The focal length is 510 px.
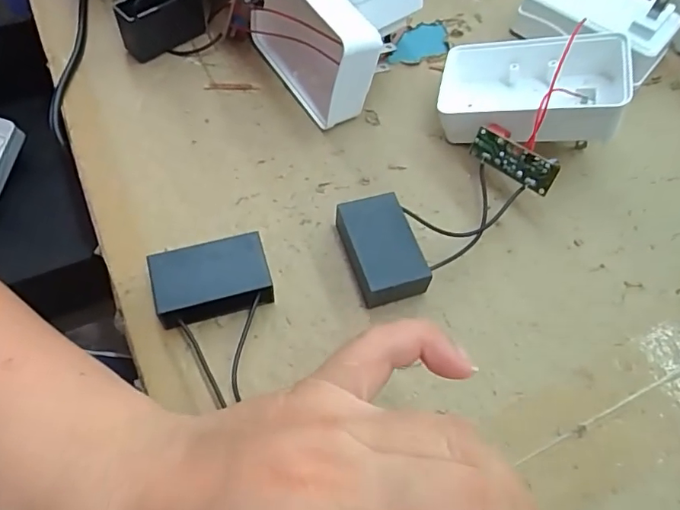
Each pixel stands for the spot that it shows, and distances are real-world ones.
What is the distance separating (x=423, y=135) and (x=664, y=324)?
15.0 cm

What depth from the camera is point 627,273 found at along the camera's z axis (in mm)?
245

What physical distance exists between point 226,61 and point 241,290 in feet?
0.547

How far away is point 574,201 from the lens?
0.869ft

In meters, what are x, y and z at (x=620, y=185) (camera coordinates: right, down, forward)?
(0.149, -0.037, 0.271)

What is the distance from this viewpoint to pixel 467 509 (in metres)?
0.111

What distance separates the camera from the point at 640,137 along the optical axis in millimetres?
290

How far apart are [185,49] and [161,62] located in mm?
17

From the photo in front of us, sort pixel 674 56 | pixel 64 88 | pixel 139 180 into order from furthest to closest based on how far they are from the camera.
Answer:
pixel 674 56 → pixel 64 88 → pixel 139 180

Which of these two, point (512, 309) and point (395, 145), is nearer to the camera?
point (512, 309)

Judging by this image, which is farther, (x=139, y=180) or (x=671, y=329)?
(x=139, y=180)

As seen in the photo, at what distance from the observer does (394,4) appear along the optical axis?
11.12 inches

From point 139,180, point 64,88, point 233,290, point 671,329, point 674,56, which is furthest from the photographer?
point 674,56

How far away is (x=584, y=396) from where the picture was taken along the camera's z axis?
213 millimetres

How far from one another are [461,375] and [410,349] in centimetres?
1.9

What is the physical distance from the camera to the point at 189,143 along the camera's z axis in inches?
10.69

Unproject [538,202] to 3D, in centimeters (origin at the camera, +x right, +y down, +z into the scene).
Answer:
(10.2, -2.7, 26.2)

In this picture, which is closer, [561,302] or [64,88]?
[561,302]

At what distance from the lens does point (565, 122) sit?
0.812 feet

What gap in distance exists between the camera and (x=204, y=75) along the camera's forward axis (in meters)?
0.303

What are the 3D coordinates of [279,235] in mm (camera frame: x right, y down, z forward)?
(-29, -9, 246)

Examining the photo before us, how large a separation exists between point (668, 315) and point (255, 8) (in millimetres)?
259

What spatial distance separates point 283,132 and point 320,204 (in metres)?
0.053
